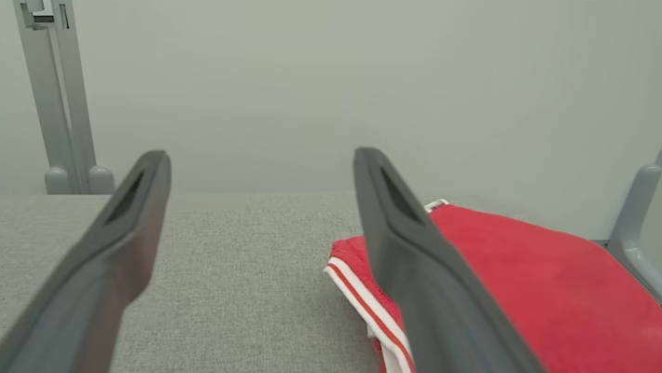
What distance is the spot at pixel <661, 343> from the camera at?
294 mm
What's the camera's distance to the spot at pixel <102, 42>?
604 mm
What's farther from the viewpoint: the spot at pixel <79, 173> or the spot at pixel <516, 246>?
the spot at pixel <79, 173>
From this vantage point, how far off is the spot at pixel <37, 56>?
598 mm
does the spot at pixel <268, 143> exceed 1800 mm in distance from the camera
True or false?
false
The spot at pixel <5, 10>: more than 300 mm from the lens or not? True or false?
true
I need the actual distance from the spot at pixel <5, 10> to the spot at pixel <102, 42>, not the on-screen one.
143 mm
